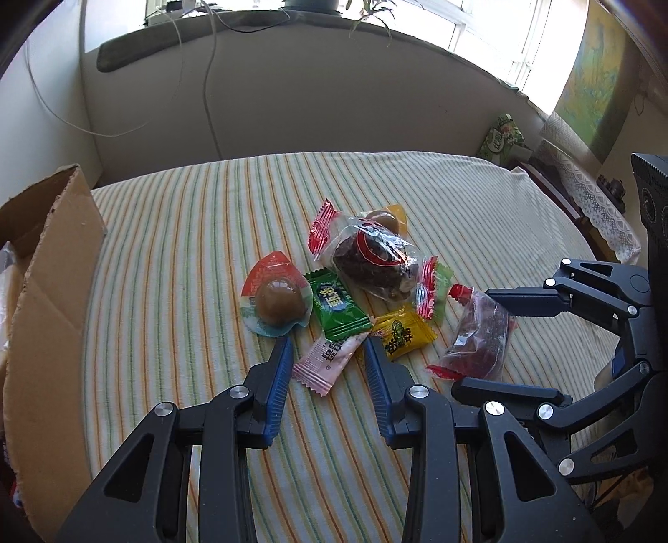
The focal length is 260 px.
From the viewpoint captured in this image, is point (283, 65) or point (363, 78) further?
point (363, 78)

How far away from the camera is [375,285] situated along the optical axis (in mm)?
141

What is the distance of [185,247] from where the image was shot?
0.494ft

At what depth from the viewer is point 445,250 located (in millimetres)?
189

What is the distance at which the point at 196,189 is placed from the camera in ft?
0.607

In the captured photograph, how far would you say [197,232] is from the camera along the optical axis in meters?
0.159

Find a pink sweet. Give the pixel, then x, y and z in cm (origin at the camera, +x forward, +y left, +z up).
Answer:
[328, 360], at (12.0, 0.0, -4.0)

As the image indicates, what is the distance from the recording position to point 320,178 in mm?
217

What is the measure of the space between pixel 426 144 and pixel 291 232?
70.2 cm

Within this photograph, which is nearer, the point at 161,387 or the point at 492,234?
the point at 161,387

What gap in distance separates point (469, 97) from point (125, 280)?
0.899 metres

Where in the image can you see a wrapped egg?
(278, 302)

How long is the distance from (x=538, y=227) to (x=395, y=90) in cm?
48.4

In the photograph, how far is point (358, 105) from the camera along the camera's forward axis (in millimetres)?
515

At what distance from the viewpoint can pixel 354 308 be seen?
134 mm

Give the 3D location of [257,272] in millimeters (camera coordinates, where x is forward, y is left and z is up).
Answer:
(135, 38, 3)

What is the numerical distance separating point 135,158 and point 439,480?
680 millimetres

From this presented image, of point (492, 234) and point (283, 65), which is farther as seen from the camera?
point (283, 65)

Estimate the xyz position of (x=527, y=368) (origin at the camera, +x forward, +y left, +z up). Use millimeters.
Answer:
(133, -141, -64)
